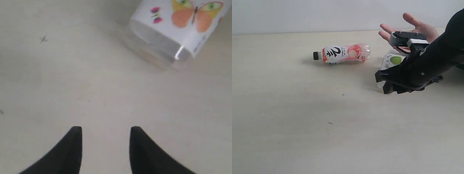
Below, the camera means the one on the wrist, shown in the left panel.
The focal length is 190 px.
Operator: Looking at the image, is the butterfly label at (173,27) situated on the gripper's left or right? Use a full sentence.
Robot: With the gripper as reference, the butterfly label at (173,27) sits to the right.
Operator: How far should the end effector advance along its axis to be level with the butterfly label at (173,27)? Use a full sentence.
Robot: For the fingertips to be even with the butterfly label at (173,27), the arm must advance 1.9 inches.
